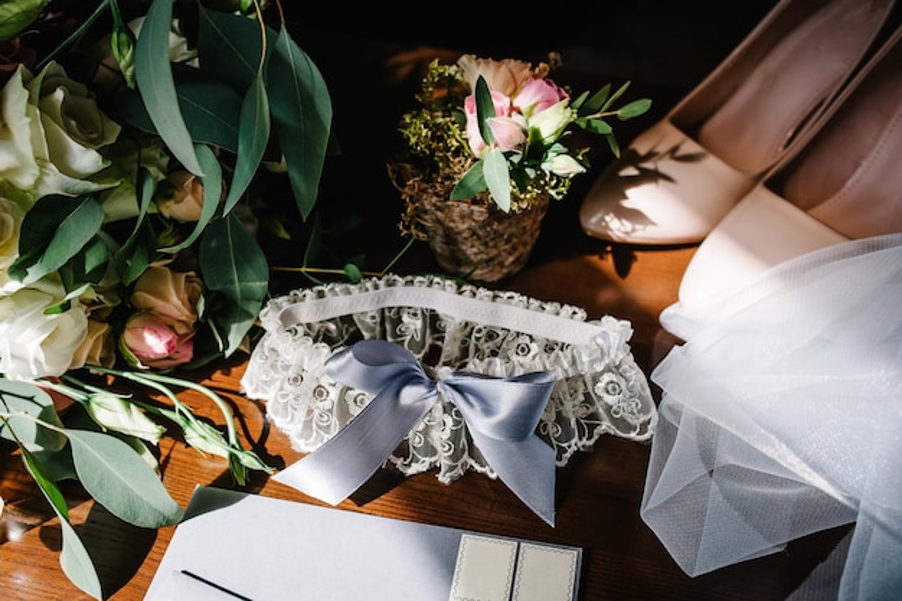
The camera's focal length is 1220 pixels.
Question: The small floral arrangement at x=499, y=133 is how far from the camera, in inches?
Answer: 20.1 in.

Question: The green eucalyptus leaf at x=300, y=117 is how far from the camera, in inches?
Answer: 19.1 in.

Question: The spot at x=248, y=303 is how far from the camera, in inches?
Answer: 21.9 in.

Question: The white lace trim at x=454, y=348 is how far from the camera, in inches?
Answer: 22.5 in.

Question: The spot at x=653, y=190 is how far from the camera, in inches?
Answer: 24.6 in.

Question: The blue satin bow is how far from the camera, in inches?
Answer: 21.3 in.

